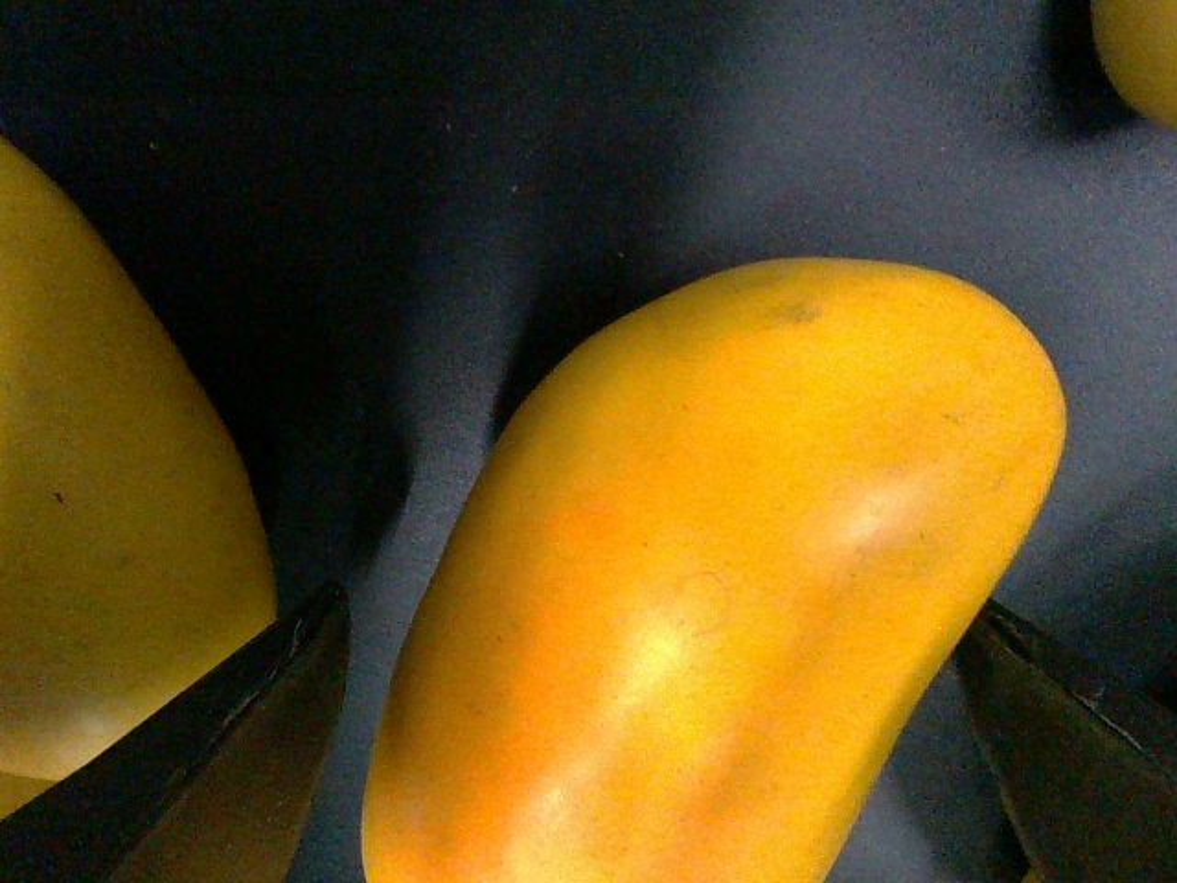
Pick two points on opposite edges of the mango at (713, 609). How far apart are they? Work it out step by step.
Real span ≈ 5.5 cm
Edges: (481, 473), (905, 722)
Span in the image = √((905 − 481)² + (722 − 473)²) = 492 px
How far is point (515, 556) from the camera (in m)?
0.077
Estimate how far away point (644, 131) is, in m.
0.103
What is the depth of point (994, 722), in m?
0.091
